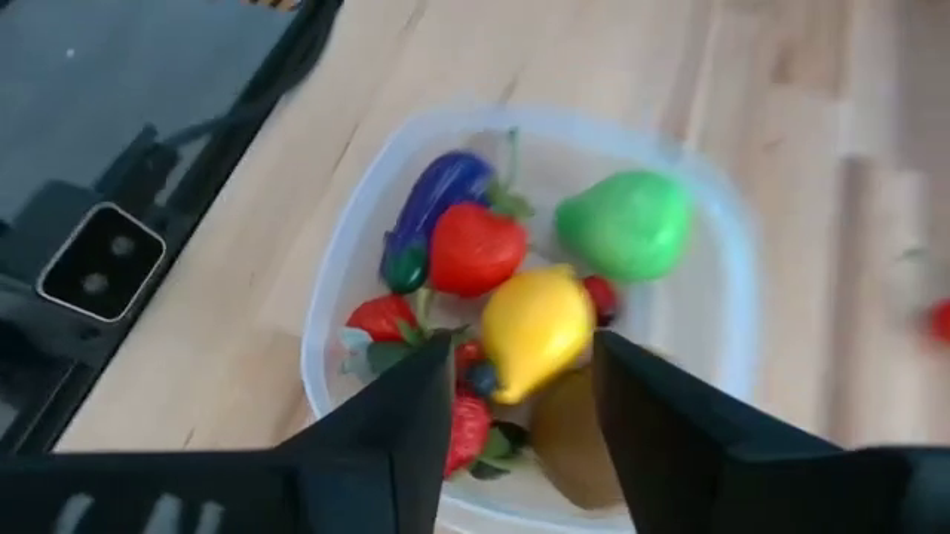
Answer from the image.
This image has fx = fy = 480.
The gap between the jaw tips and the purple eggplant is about 11.4 centimeters.
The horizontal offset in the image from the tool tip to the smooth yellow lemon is 0.9 centimeters right.
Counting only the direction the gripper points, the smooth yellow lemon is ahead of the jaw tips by 6.5 centimeters.
